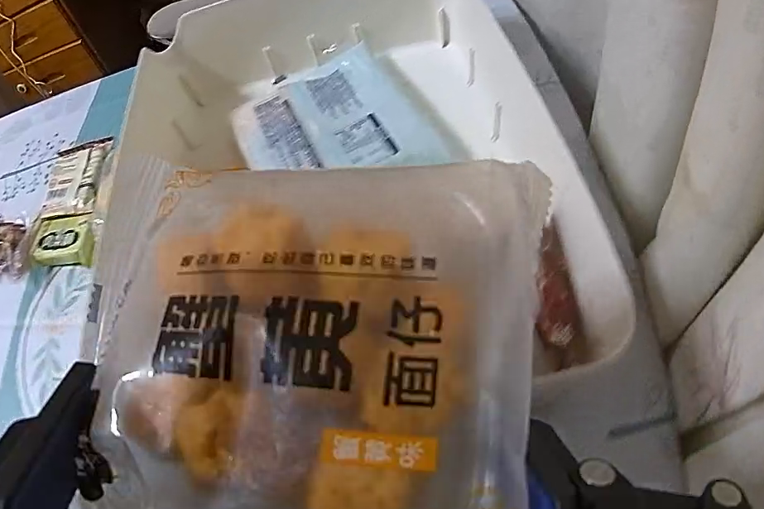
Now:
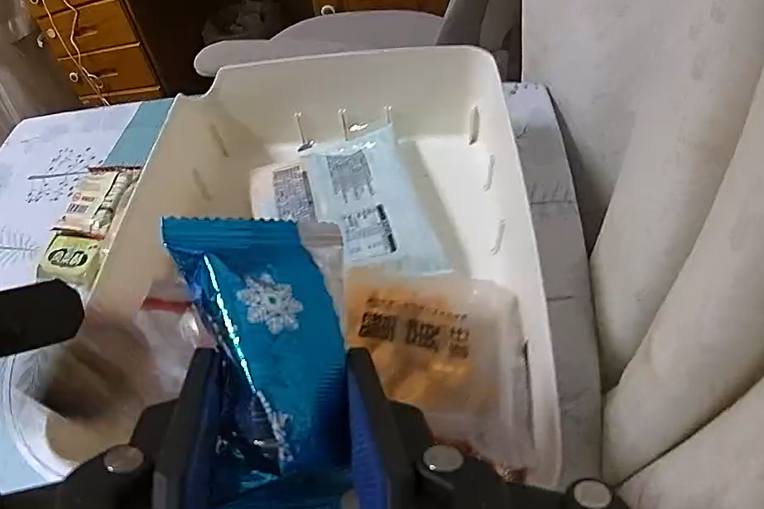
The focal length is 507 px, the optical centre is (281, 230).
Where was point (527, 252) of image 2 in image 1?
[537, 118]
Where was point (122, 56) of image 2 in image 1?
[66, 57]
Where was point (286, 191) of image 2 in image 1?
[272, 122]
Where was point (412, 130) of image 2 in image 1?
[383, 44]
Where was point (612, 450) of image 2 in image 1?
[666, 301]
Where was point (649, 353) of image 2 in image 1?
[688, 176]
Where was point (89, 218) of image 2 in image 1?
[71, 199]
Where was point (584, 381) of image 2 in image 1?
[616, 247]
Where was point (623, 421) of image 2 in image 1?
[676, 260]
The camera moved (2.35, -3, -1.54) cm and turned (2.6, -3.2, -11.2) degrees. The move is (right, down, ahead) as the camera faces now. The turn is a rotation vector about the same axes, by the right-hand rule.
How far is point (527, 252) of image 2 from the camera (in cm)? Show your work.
In image 1: (537, 118)
Lens distortion: too large to triangulate
Depth ≈ 23.7 cm
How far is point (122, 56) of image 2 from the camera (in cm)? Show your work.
In image 1: (66, 57)
Lens distortion: too large to triangulate
Depth ≈ 132.6 cm
